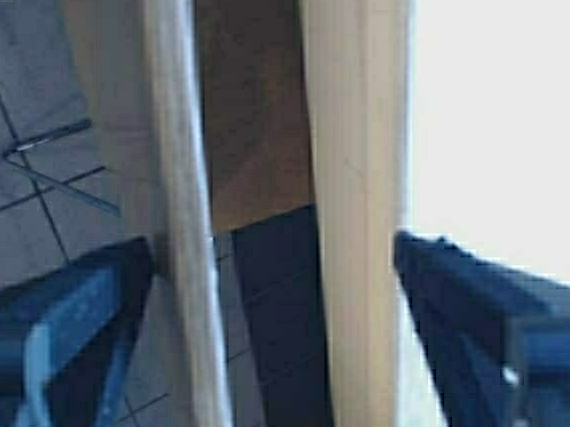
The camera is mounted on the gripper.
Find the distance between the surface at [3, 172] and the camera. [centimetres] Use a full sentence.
The range from the camera to the surface at [3, 172] is 84.7 cm.
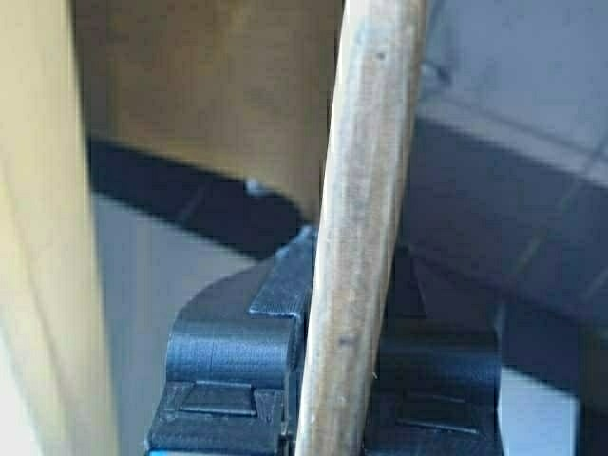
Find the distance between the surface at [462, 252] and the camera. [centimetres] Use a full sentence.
The range from the camera to the surface at [462, 252] is 102.1 cm.
